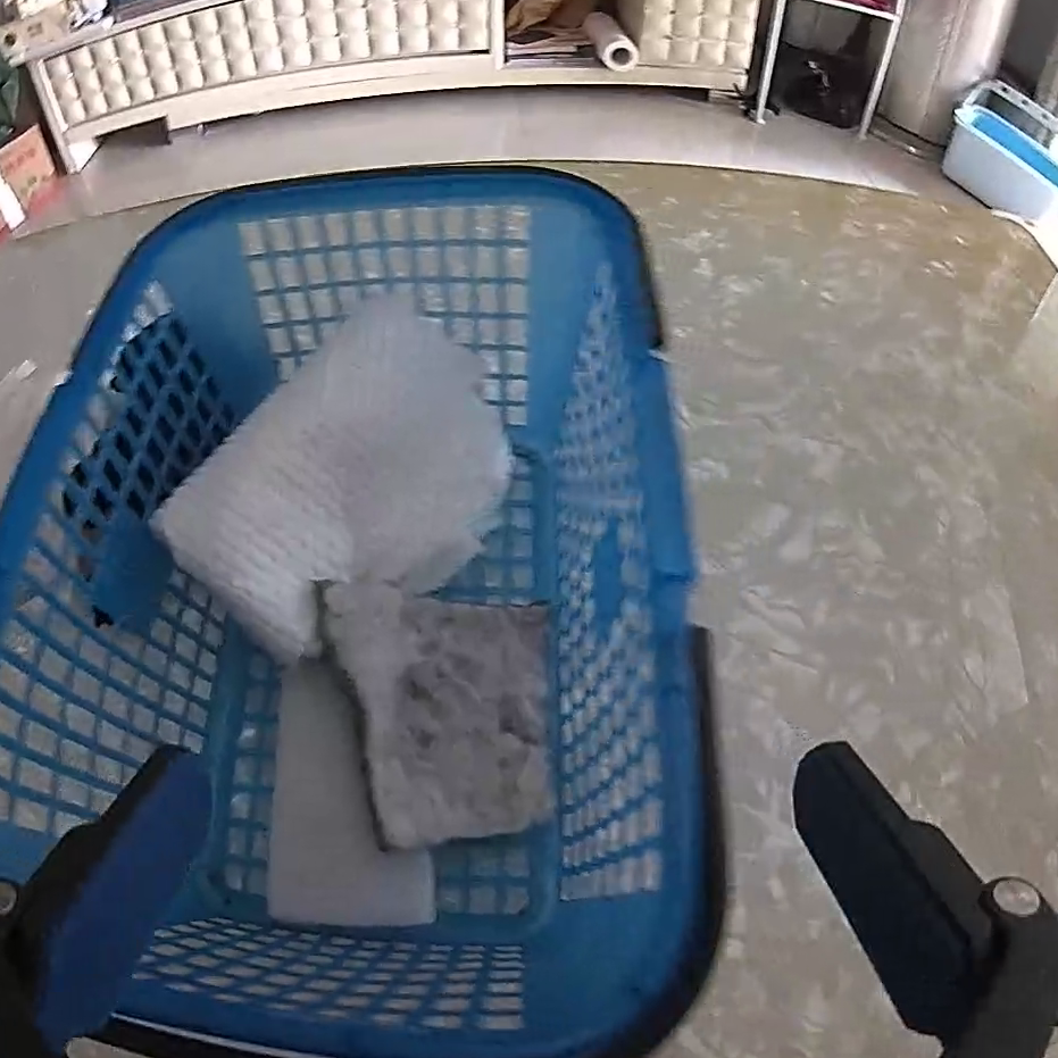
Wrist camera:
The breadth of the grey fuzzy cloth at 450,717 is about 6.9 cm.
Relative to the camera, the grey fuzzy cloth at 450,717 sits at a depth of 24.7 cm.
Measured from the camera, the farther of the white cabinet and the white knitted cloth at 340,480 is the white cabinet.
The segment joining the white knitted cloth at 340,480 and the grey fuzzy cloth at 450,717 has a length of 9.6 cm.
